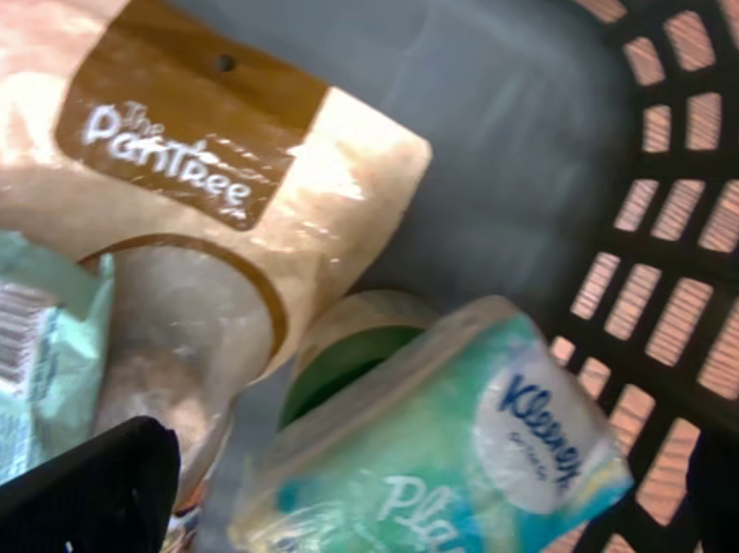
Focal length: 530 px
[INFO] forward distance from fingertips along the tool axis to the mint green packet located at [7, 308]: 47 millimetres
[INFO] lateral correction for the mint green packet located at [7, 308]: Left
